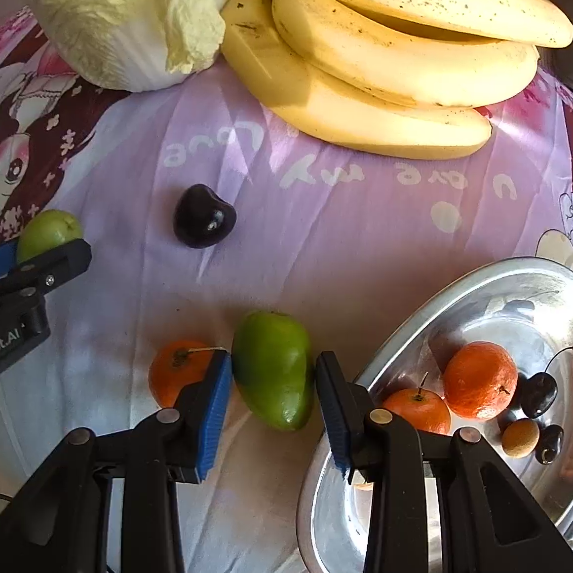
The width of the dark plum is 2.8 cm.
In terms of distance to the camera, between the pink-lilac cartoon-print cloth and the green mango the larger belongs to the pink-lilac cartoon-print cloth.
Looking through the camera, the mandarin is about 12.0 cm away.
